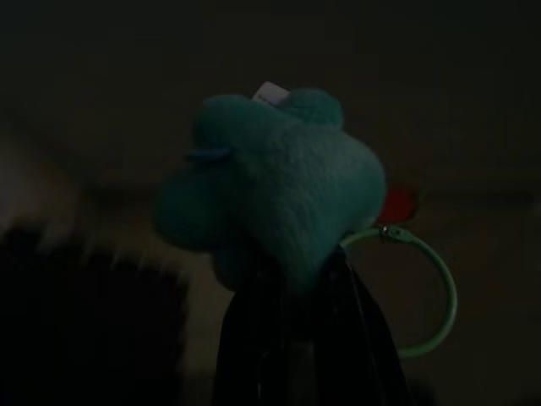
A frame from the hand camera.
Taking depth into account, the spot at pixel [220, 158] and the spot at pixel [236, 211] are 1.9 centimeters apart.
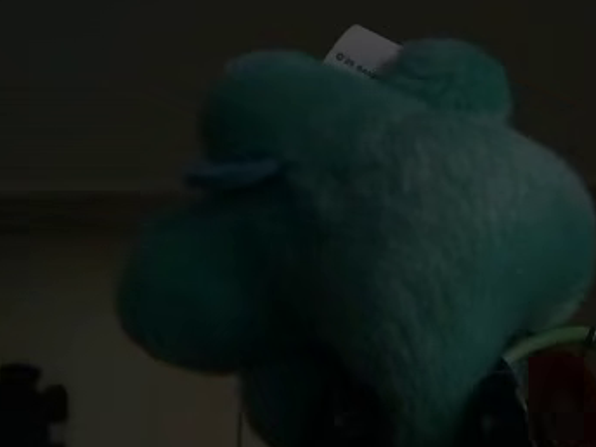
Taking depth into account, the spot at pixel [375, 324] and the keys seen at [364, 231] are 1.2 centimeters apart.
